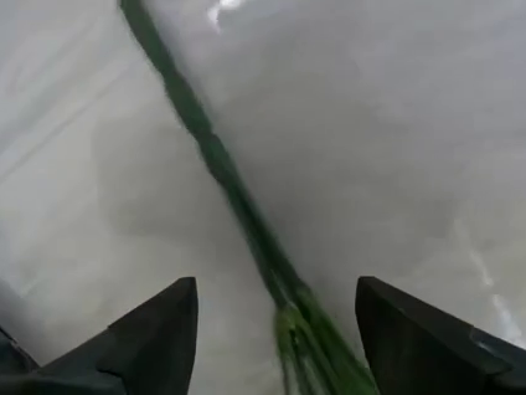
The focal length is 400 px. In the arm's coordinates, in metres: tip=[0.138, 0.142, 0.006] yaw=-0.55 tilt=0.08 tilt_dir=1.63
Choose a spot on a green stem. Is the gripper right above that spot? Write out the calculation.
Green stem: pixel (235, 198)
Where the gripper would land: (274, 270)
Error right in the picture ≈ -0.011 m
Error up in the picture ≈ 0.024 m
Picture right, in the arm's axes = (cos(yaw), sin(yaw)) = (cos(-0.55), sin(-0.55)) = (0.853, -0.523)
Picture up, in the arm's axes = (-sin(yaw), cos(yaw)) = (0.523, 0.853)
Move = error right × picture right + error up × picture up = -0.011 × (0.853, -0.523) + 0.024 × (0.523, 0.853) = (0.003, 0.026) m
Target = tip + move = (0.138, 0.142) + (0.003, 0.026) = (0.141, 0.168) m
Length of the move = √(0.003² + 0.026²) = 0.026 m
Lined up (within 0.02 m)? 0.026 ≥ 0.02, so no
